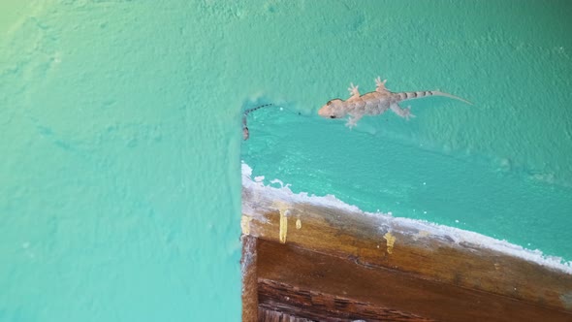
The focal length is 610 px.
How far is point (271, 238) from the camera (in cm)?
43.1
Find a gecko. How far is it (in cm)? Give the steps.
Location: (374, 104)
Opposite edges: (318, 112), (469, 102)
Size in the image = √((469 - 318)² + (112 - 102)²) = 151 px
True size ≈ 10.8 cm
Depth = focal length · true size / size in the image = 610 · 10.8 / 151 = 43.6 cm
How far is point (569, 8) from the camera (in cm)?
52.4
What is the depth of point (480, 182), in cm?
43.8
